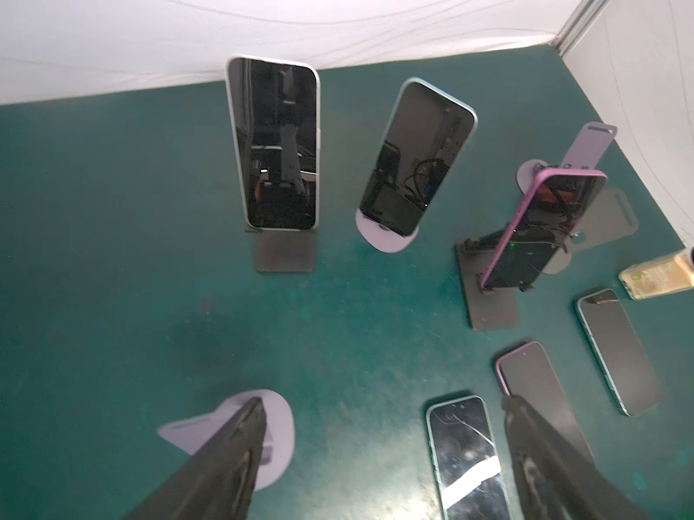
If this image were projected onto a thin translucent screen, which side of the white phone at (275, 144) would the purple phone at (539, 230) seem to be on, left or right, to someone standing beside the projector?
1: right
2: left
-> 1
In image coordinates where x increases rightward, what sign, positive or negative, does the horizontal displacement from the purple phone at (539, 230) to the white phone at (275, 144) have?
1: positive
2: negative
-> 2
